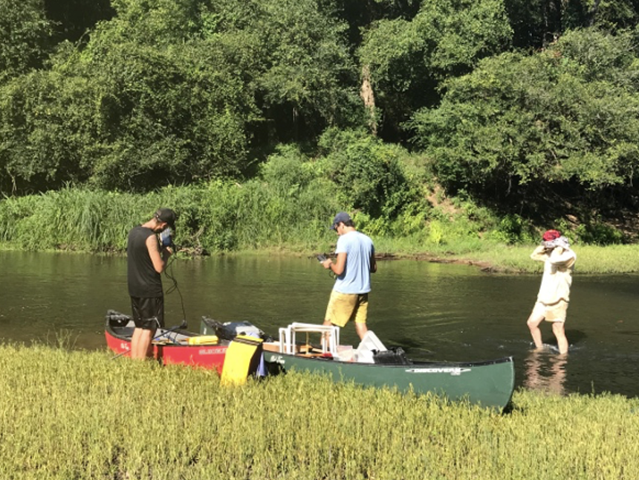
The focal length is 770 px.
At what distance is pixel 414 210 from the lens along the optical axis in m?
35.4

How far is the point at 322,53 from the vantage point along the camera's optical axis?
38.6m

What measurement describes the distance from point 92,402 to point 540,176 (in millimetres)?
29707

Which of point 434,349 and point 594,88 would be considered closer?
point 434,349

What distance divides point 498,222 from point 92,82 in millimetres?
19249

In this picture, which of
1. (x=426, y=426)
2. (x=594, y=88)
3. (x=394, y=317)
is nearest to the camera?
(x=426, y=426)

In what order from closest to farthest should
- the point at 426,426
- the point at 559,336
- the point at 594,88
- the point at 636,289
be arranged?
1. the point at 426,426
2. the point at 559,336
3. the point at 636,289
4. the point at 594,88

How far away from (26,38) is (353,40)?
17.9 meters

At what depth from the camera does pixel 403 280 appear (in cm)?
2354

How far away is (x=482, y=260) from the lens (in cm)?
2873

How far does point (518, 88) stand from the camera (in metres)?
33.2

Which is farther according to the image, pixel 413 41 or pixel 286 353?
pixel 413 41

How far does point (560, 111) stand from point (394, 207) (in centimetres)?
853

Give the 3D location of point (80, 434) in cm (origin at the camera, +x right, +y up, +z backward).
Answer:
(-215, -176, -714)

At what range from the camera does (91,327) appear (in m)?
15.6

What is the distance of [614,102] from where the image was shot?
1277 inches

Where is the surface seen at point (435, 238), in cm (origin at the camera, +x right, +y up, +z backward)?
(521, 7, -3410)

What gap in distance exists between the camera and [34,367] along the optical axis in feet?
33.3

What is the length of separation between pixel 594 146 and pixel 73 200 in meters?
22.5

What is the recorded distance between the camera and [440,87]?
36.5 metres

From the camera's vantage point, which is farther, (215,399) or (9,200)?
(9,200)

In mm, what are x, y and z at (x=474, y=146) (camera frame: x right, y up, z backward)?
(6973, 4214, -34225)

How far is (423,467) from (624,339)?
9.62m
